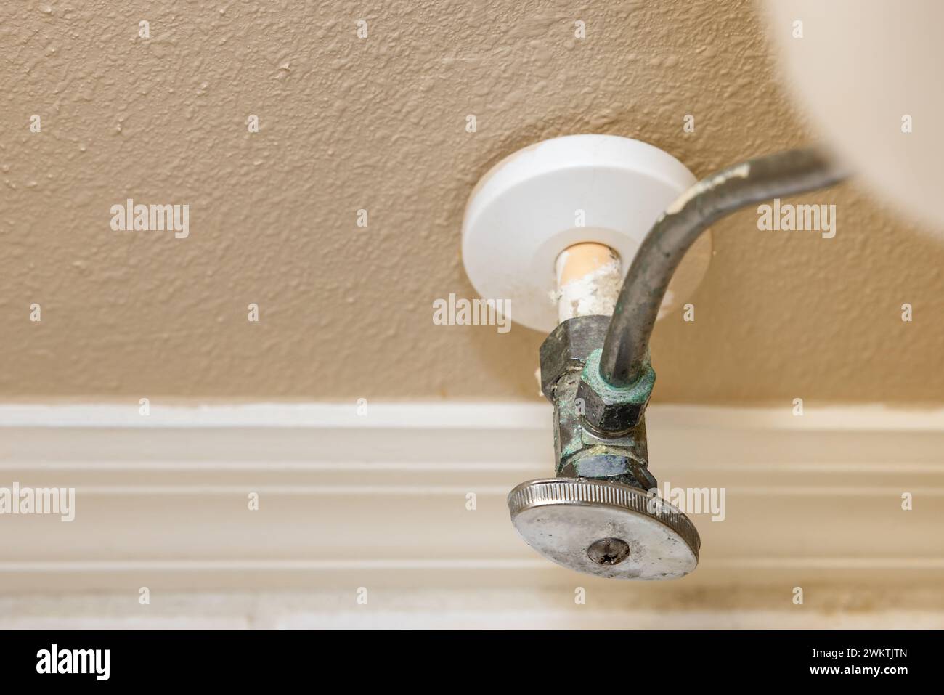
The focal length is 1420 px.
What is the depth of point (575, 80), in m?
0.402
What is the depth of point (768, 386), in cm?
49.1
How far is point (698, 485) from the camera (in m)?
0.508
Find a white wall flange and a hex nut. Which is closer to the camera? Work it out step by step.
White wall flange: at (557, 216), depth ≈ 40.9 cm
Hex nut: at (612, 399), depth ≈ 35.7 cm
Depths: 35.7 < 40.9
Closer: hex nut
